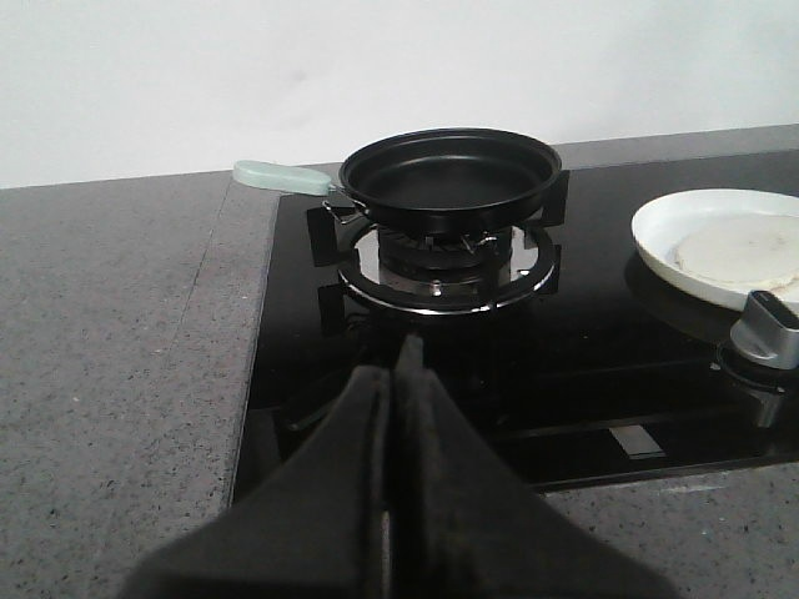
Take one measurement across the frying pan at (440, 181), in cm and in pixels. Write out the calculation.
Physical span ~ 20.9 cm
Edge pixels: (242, 182), (554, 182)
Apparent span = 554 - 242 = 312 px
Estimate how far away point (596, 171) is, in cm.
67.3
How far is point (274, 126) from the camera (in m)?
0.722
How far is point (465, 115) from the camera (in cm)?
74.0
